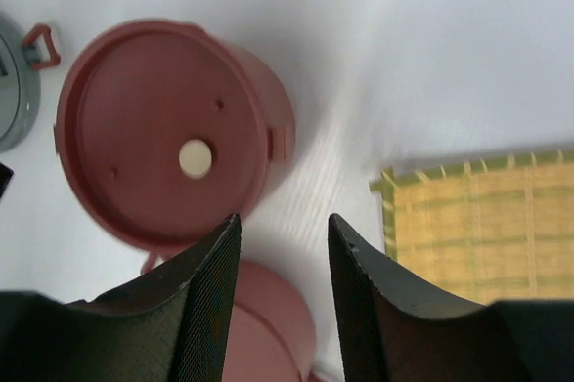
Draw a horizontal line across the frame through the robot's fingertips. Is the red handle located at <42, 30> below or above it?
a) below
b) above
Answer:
b)
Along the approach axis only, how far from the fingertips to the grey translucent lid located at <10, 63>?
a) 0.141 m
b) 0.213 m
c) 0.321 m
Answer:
b)
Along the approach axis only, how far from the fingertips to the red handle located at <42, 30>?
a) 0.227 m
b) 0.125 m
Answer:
a)
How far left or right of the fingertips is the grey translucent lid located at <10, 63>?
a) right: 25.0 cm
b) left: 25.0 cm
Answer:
b)
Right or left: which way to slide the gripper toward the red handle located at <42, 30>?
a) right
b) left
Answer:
b)
